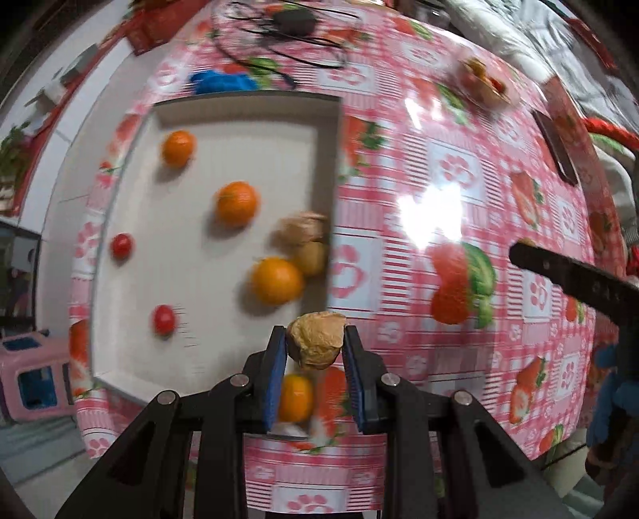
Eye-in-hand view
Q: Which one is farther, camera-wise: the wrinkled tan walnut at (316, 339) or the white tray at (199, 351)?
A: My answer is the white tray.
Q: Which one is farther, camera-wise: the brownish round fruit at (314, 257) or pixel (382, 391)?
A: My answer is the brownish round fruit at (314, 257).
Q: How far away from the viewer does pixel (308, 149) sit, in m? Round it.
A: That's 0.21 m.
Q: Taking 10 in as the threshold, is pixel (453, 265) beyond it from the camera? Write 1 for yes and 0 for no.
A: 0
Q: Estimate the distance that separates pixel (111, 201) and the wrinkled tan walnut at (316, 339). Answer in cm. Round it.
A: Straight line: 22 cm.
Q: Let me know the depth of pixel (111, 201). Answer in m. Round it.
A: Maybe 0.17 m.
